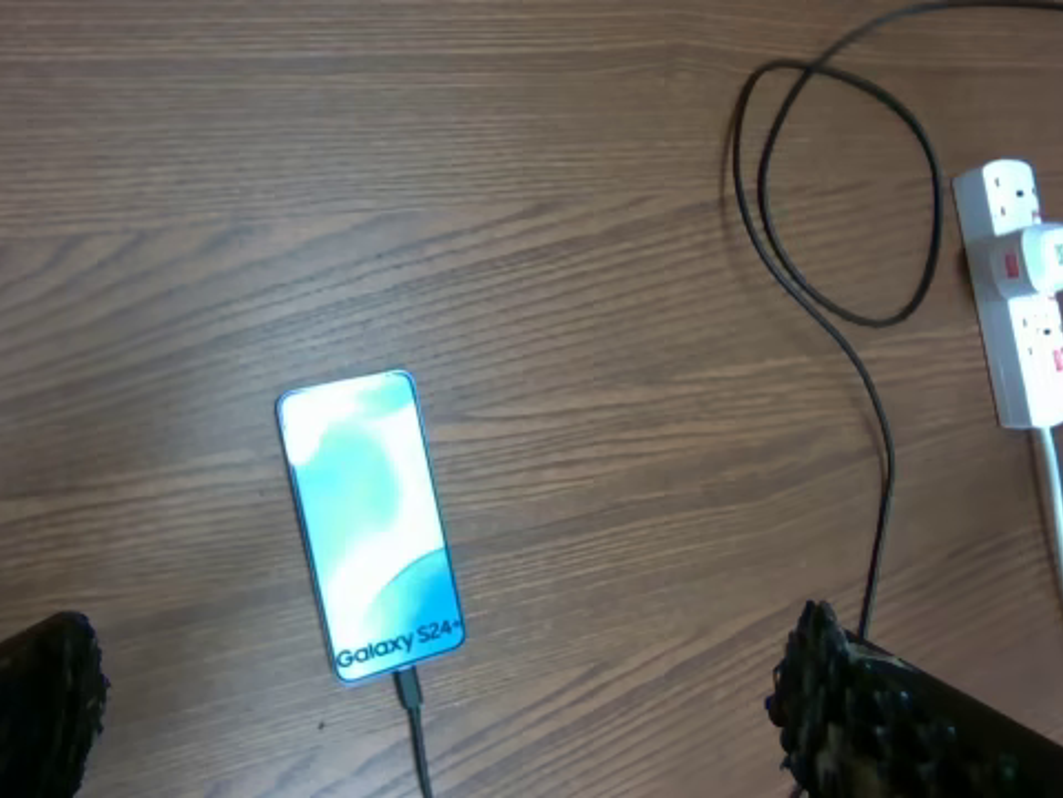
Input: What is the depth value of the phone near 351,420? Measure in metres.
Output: It's 0.39 m away.
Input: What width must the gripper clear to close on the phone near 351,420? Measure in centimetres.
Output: About 7 cm.
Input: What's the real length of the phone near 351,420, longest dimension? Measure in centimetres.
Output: It's 16 cm long.
